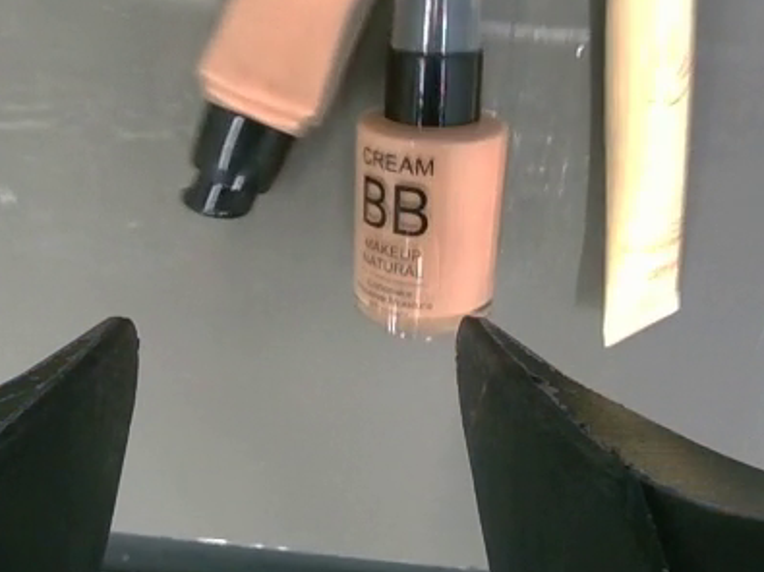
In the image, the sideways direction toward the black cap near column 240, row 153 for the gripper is left.
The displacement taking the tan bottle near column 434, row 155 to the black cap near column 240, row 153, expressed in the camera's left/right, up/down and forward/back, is 4.5 cm to the left, 0.2 cm up and 1.6 cm forward.
